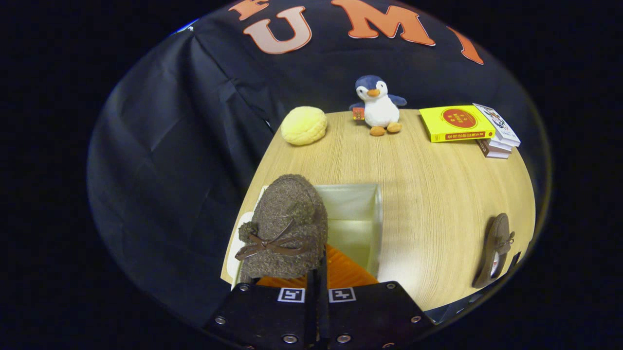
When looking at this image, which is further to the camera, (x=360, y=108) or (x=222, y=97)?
(x=222, y=97)

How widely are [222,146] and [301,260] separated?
0.92m

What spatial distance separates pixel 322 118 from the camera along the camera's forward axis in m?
0.49

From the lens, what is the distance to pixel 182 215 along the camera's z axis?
0.51 meters

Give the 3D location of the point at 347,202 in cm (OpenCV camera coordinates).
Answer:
(4.8, 3.8, 24.8)

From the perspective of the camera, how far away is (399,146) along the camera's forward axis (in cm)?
42.7

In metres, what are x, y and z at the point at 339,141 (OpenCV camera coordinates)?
(0.076, -0.151, 0.511)

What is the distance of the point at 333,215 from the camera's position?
310 millimetres

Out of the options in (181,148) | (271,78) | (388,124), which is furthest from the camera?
(271,78)

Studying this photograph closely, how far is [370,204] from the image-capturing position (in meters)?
0.24

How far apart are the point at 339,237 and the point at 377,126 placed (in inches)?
15.54

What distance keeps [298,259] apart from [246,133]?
0.96m

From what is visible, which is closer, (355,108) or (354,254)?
(354,254)

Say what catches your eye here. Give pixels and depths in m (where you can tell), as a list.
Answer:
- tabletop (429, 194): 0.320 m
- brown fuzzy shoe (285, 226): 0.116 m
- open storage box (377, 218)
- yellow book (455, 124)
- yellow bun-shaped plush (303, 126): 0.473 m
- stuffed penguin (378, 104): 0.410 m

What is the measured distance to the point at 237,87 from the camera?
65.9 cm

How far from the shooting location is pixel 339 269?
3.74 inches

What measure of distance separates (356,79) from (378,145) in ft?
1.25

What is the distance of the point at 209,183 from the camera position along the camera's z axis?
0.69 m
